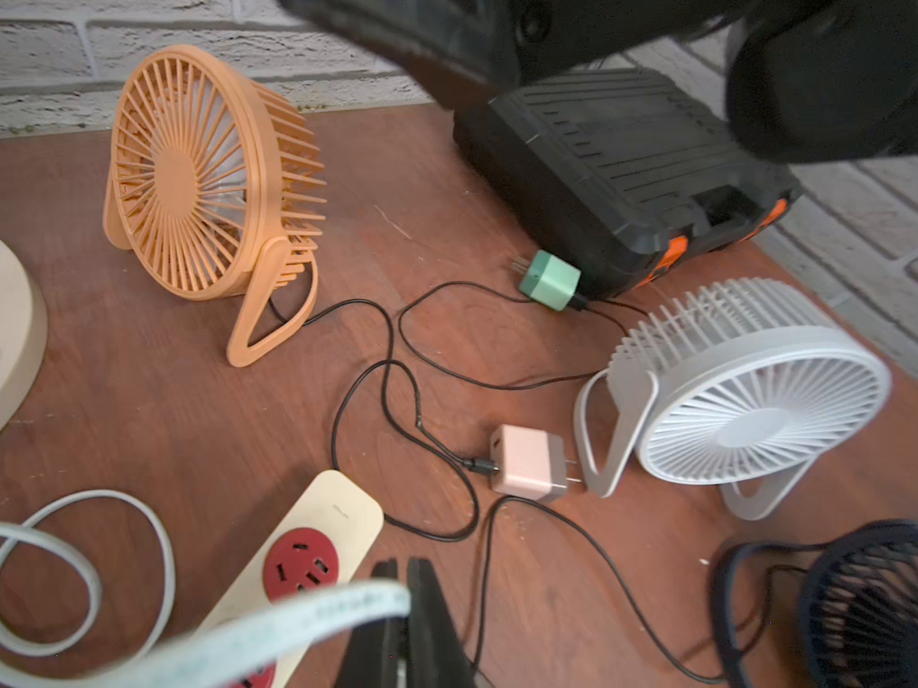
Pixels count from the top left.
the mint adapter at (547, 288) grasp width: 4.7 cm.
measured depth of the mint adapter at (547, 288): 34.7 cm.
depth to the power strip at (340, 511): 20.5 cm.
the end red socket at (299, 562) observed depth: 18.7 cm.
